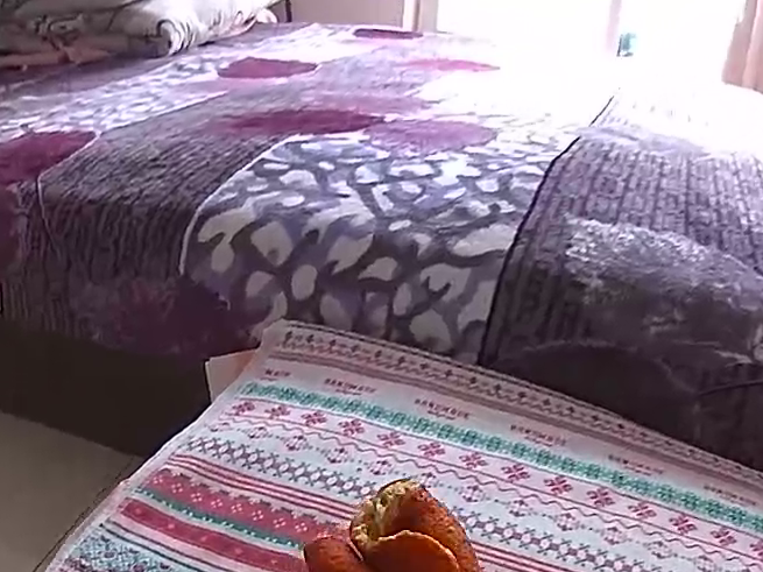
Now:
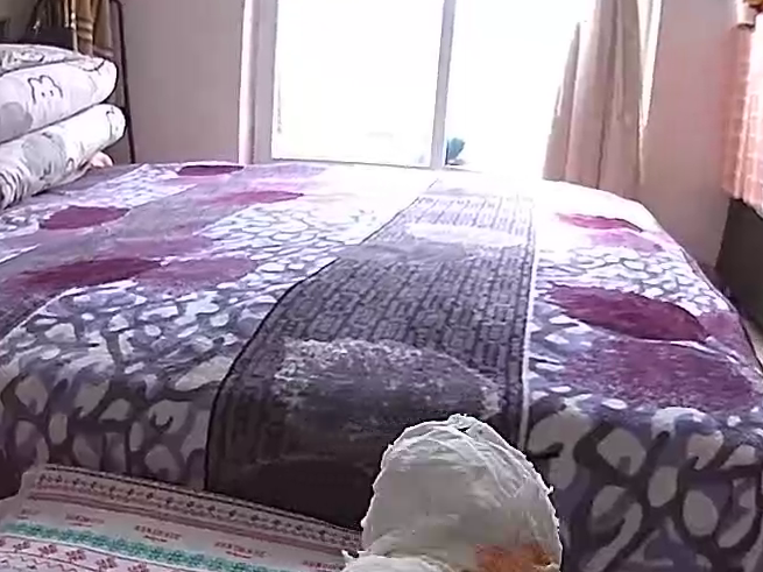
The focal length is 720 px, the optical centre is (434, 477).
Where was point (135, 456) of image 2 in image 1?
[399, 320]
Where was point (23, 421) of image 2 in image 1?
[259, 271]
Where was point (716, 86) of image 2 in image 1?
out of view
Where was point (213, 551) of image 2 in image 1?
[511, 435]
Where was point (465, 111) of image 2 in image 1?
[640, 7]
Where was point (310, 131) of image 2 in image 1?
[478, 7]
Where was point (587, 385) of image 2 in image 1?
out of view
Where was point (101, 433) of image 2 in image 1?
[359, 293]
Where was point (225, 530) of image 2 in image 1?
[517, 413]
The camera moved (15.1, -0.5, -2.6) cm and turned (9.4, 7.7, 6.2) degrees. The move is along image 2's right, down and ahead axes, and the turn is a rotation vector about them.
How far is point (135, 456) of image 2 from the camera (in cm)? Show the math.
Match in image 1: (399, 320)
Lens distortion: too large to triangulate
Depth ≈ 59.7 cm
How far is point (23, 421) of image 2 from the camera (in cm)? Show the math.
Match in image 1: (259, 271)
Lens distortion: too large to triangulate
Depth ≈ 60.6 cm
